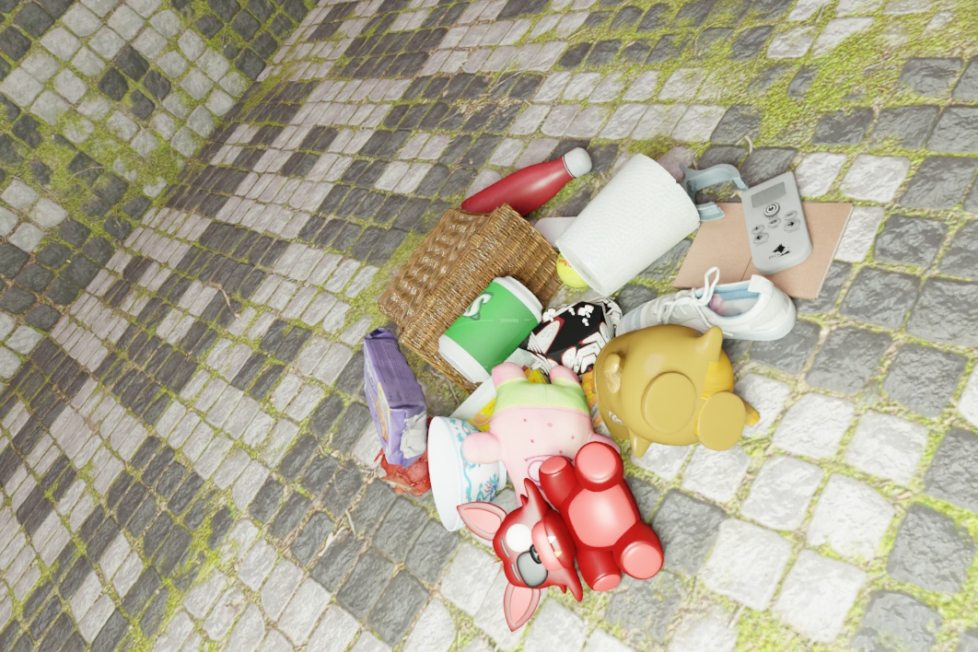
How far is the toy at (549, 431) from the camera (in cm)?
102.6
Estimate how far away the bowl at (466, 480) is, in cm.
107.8
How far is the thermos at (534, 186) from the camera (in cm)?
141.3
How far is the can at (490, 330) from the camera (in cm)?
116.8
